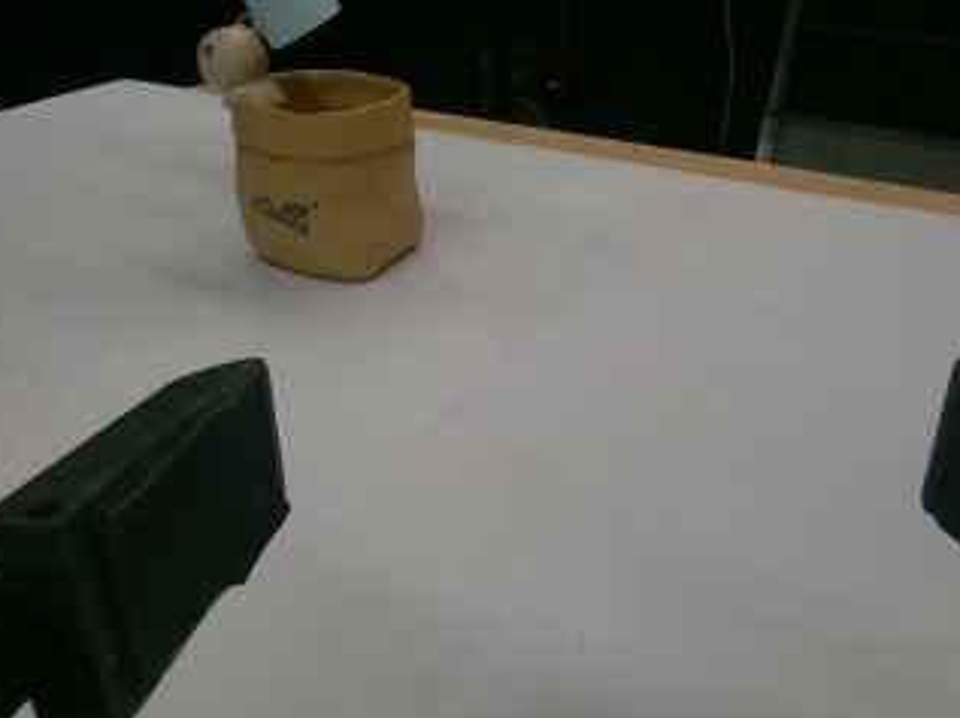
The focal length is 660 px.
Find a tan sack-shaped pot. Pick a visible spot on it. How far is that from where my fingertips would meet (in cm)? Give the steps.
Where the fingertips would meet: at (598, 402), depth ≈ 11.2 cm
Tan sack-shaped pot: at (328, 189), depth ≈ 27.5 cm
Ahead = object depth - fingertip depth = 27.5 - 11.2 = 16.3 cm
Right of the fingertips ≈ -10.0 cm
Down from the fingertips ≈ -7.9 cm
Distance = √(ahead² + right² + down²) = √(16.3² + (-10.0)² + (-7.9)²) = 20.7 cm
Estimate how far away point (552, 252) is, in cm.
32.7
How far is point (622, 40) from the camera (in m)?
1.68
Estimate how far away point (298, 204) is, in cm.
27.9
